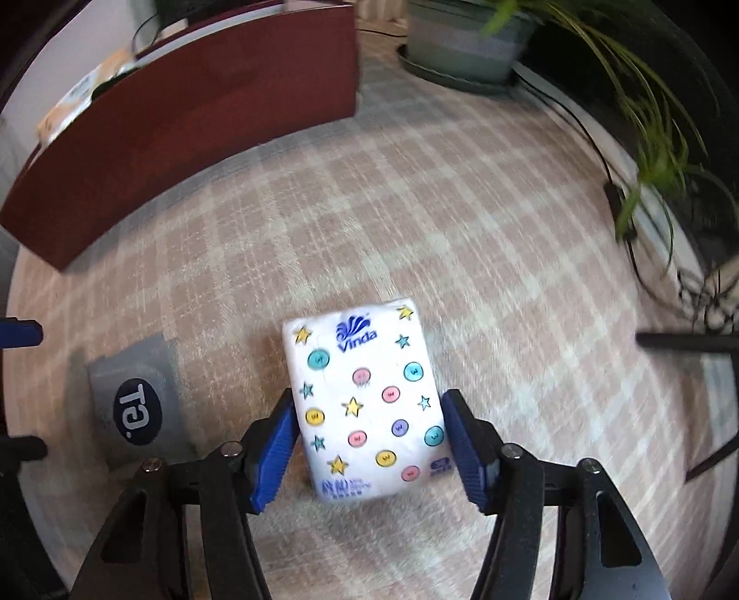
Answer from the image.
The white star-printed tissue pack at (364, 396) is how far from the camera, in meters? 0.099 meters
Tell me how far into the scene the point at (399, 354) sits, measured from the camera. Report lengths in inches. 4.1 inches
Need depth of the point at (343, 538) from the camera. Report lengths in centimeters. 10.5 centimeters
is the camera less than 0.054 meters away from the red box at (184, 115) No
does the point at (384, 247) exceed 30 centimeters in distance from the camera No
